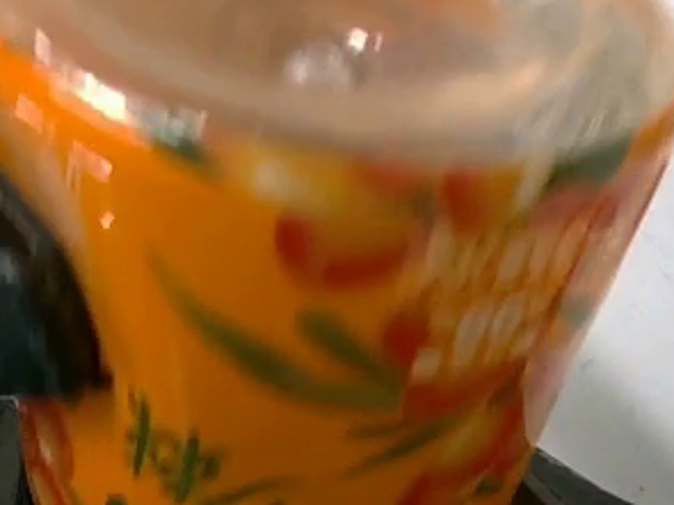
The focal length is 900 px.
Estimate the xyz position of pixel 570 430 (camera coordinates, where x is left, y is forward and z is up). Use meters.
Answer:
(-0.090, 0.347, -0.069)

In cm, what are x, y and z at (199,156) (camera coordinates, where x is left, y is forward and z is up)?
(1.2, 8.1, 0.9)

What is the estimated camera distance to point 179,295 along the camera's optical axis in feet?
0.281

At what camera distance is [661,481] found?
0.312 m

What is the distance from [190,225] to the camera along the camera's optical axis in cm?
8.3

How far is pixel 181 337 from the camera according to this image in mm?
87

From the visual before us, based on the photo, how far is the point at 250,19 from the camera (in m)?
0.103

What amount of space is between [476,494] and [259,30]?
5.9 centimetres

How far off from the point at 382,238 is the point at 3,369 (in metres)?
0.045

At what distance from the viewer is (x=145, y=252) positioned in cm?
8.5

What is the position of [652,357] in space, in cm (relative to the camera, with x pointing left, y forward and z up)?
(-11.4, 33.2, -3.9)

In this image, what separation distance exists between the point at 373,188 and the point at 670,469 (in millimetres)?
268

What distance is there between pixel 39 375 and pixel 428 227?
4.3cm

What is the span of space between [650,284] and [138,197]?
29.4 centimetres

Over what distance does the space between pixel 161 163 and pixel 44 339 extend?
0.078 feet

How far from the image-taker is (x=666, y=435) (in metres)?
0.316

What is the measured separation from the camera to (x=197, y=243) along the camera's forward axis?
83mm

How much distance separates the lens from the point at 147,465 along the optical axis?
0.096m
